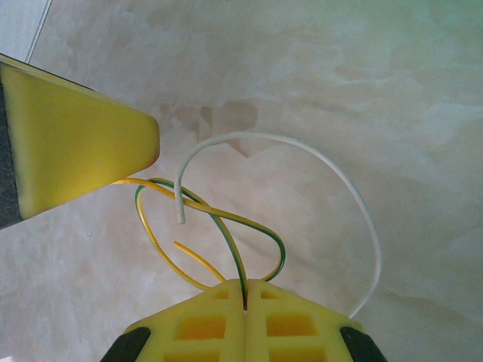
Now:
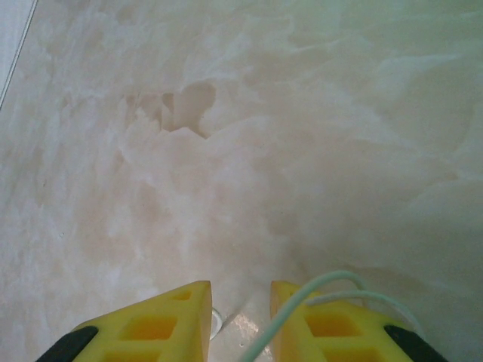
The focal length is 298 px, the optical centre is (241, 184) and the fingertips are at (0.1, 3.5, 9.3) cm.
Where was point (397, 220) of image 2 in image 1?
[441, 257]
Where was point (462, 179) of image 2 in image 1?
out of view
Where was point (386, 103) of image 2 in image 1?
[434, 146]
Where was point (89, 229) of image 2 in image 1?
[120, 232]
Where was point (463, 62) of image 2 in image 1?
out of view
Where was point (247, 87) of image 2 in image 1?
[292, 111]
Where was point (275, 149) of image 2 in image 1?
[321, 177]
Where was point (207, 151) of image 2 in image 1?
[249, 170]
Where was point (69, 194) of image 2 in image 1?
[97, 195]
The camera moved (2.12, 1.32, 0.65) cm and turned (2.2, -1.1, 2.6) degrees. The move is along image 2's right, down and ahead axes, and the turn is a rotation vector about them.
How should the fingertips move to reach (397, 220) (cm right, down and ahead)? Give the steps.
In image 1: (441, 257)
Lens distortion: small
Corrected for the turn = (441, 257) rotated by (-2.2, 1.1, -2.6) degrees = (455, 261)
Shift in x = 455 - 397 = 58 px
Pixels from centre = 455 - 241 = 214 px
Depth = (focal length * move right - pixels from centre * move ahead) / shift = (298 * 2.12 - 214 * 0.65) / 58 = (631.76 - 139.1) / 58 = 492.66 / 58 = 8.5 cm
Right of the camera = (x - centre x) * depth / focal length = (397 - 241) * 8.5 / 298 = 4.4 cm
Down from the camera = (y - centre y) * depth / focal length = (220 - 184) * 8.5 / 298 = 1.0 cm
Offset = (right, down, depth) - fingertips = (4.4, 1.0, 8.5) - (0.1, 3.5, 9.3) = (4.3, -2.5, -0.8) cm
Is that point where the fingertips would close? no
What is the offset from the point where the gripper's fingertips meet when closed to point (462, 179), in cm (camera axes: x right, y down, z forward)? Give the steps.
In image 1: out of view, so can't triangulate
Depth ~ 7.7 cm
Right of the camera = (x - centre x) * depth / focal length = (462 - 241) * 7.7 / 298 = 5.7 cm
Down from the camera = (y - centre y) * depth / focal length = (179 - 184) * 7.7 / 298 = -0.1 cm
Offset = (right, down, depth) - fingertips = (5.7, -0.1, 7.7) - (0.1, 3.5, 9.3) = (5.6, -3.6, -1.6) cm
Is that point where the fingertips would close? no
